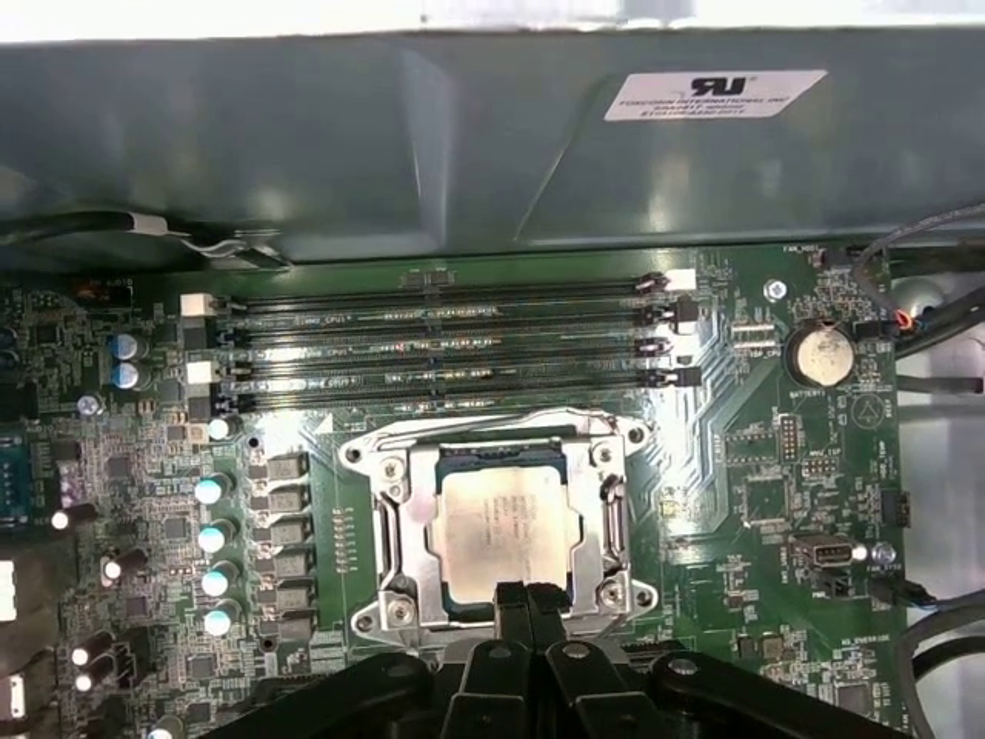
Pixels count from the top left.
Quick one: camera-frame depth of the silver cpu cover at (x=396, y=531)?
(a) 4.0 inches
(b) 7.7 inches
(b)
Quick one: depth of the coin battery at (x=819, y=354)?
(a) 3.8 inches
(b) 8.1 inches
(b)
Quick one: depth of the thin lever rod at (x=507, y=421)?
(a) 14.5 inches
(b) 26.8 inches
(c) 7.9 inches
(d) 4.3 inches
(c)
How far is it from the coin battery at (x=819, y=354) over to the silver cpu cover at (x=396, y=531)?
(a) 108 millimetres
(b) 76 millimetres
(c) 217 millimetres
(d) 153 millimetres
(d)
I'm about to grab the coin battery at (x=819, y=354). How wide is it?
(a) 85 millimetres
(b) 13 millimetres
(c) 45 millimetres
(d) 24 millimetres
(d)
